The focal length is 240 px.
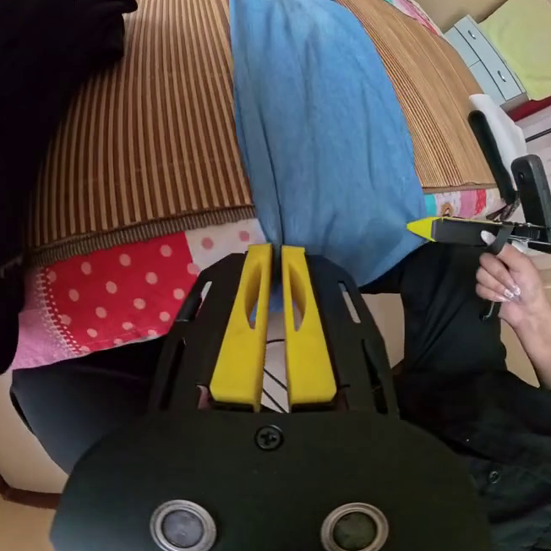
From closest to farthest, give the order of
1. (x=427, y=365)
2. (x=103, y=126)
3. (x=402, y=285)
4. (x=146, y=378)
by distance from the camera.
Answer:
(x=103, y=126) → (x=146, y=378) → (x=427, y=365) → (x=402, y=285)

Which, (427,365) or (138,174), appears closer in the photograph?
(138,174)

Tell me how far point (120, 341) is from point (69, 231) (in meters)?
0.113

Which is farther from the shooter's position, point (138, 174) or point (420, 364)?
point (420, 364)

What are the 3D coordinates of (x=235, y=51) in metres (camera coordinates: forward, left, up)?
(0.207, 0.051, 0.271)

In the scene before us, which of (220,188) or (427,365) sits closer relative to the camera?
(220,188)

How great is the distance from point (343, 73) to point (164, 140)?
0.252 m

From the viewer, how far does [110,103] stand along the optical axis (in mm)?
169

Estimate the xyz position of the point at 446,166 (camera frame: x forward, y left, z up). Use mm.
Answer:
(405, -378, 232)

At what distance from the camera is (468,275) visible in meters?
0.464

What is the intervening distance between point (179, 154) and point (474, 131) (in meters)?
1.004

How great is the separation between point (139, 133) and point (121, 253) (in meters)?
0.117

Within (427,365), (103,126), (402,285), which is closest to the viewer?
(103,126)

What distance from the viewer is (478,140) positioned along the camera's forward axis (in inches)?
23.25

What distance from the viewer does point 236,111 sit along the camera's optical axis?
0.685ft

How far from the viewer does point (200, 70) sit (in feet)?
0.673

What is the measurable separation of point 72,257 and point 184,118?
0.169m

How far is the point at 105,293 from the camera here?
17.5cm

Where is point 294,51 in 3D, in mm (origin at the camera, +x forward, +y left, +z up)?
(217, -23, 283)

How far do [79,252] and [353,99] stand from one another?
0.351m

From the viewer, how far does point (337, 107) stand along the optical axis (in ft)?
0.773

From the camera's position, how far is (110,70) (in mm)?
166

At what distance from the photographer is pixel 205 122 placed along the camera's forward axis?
0.672ft
